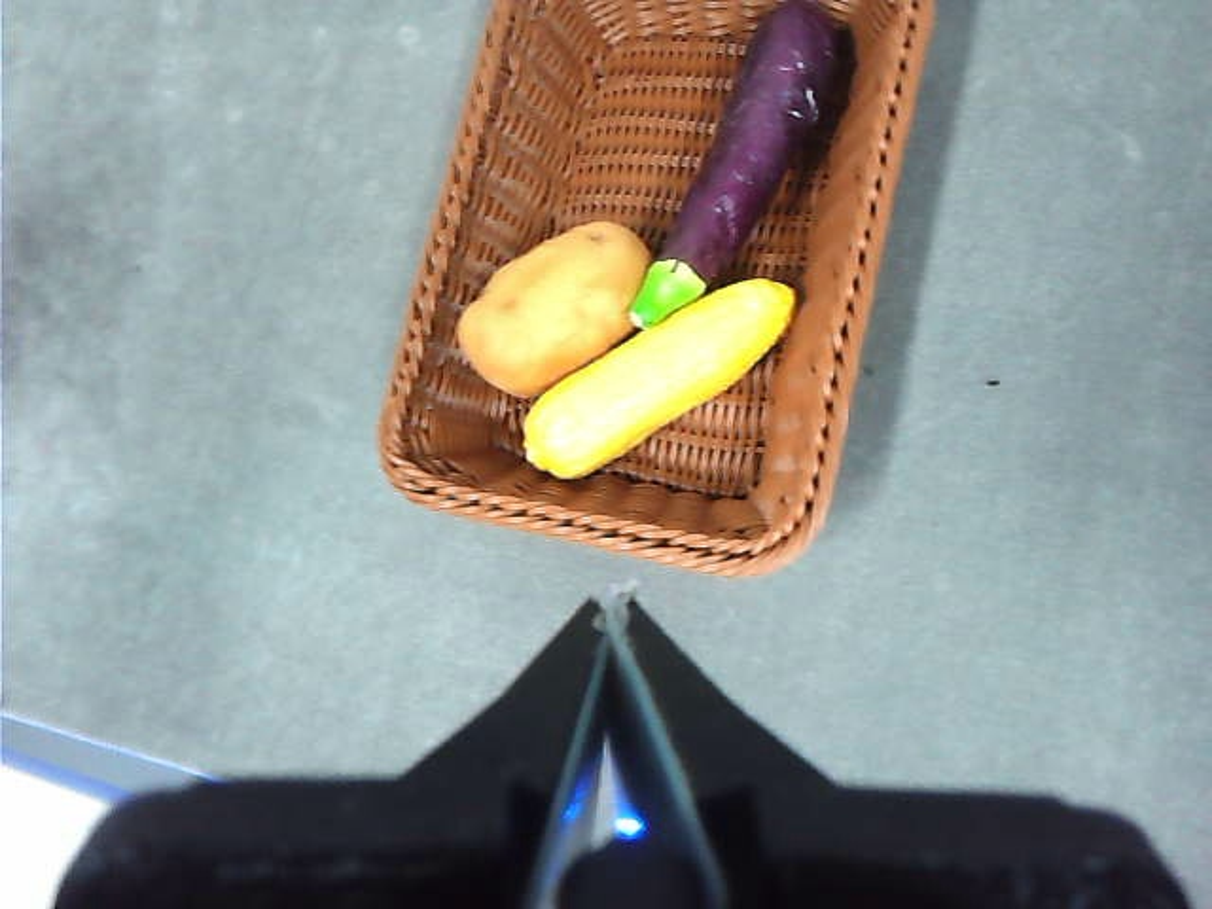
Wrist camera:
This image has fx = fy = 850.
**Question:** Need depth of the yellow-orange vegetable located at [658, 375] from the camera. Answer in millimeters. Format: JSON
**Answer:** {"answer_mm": 357}

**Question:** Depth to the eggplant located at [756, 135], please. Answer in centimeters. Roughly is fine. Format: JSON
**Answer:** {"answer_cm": 36}

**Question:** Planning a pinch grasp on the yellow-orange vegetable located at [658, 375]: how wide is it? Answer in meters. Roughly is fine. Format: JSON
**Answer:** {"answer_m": 0.04}

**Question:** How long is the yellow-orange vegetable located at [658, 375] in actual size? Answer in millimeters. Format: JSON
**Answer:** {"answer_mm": 135}

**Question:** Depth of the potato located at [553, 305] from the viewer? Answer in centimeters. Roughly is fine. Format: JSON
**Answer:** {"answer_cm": 35}

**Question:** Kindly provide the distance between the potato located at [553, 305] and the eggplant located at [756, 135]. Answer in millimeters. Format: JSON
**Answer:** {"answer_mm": 113}

